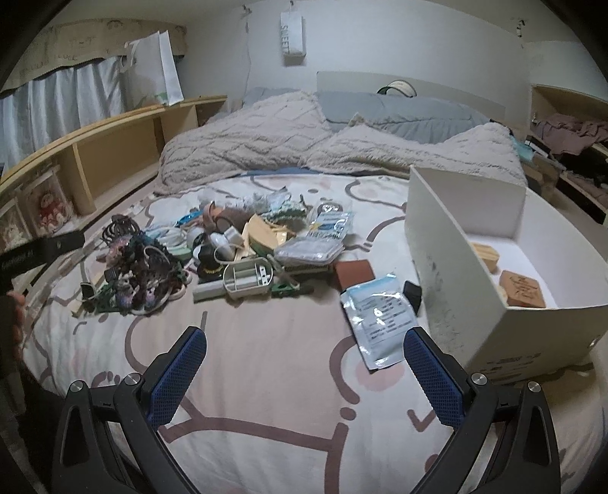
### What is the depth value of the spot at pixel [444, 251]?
Estimated at 7.8 in.

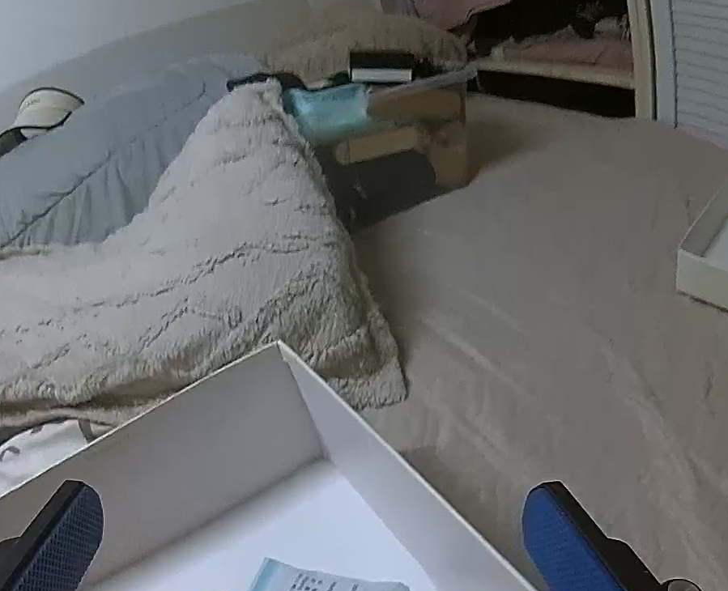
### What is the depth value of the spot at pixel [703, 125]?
Estimated at 28.9 in.

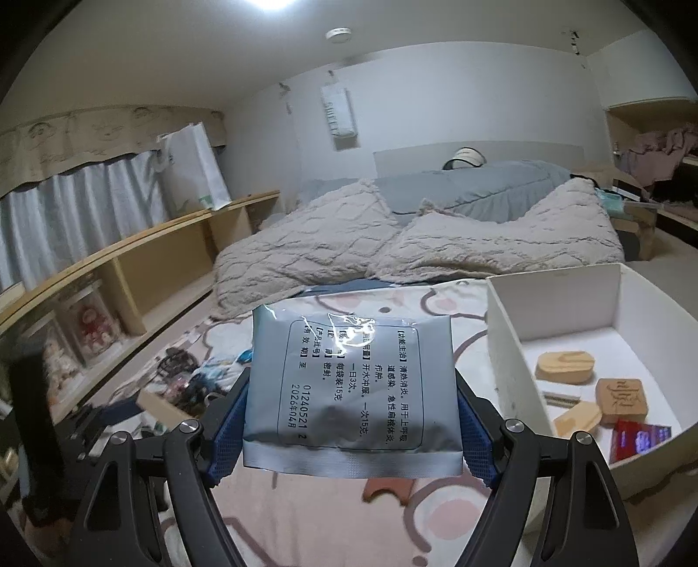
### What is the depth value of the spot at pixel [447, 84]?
Estimated at 36.4 in.

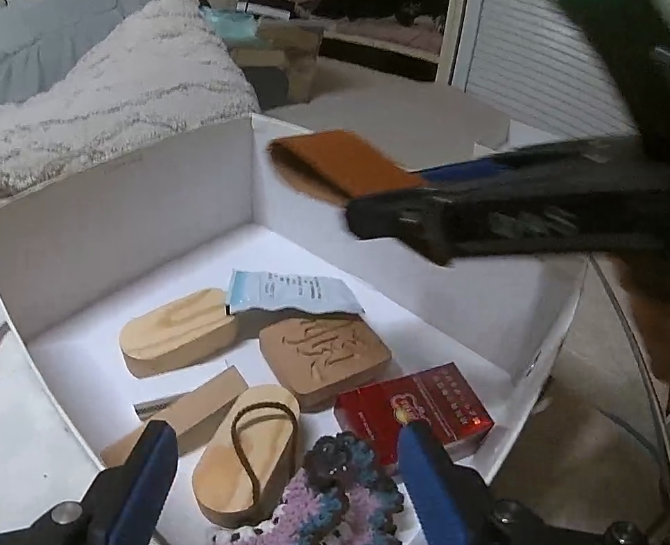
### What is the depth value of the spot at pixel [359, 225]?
Estimated at 7.0 in.

